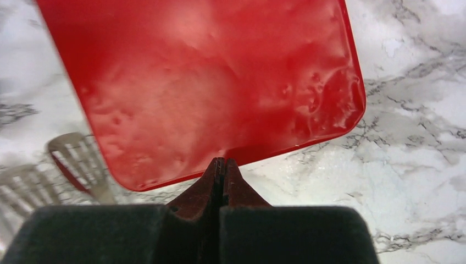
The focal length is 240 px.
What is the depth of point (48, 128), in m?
0.243
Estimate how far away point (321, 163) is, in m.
0.224
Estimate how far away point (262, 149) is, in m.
0.159
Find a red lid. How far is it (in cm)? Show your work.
Location: (211, 78)
Edges: (77, 95), (364, 95)
Size in the image = 364 - 77 = 287 px
Physical size ≈ 18.8 cm
Distance = focal length × physical size / size in the image = 240 × 18.8 / 287 = 15.7 cm
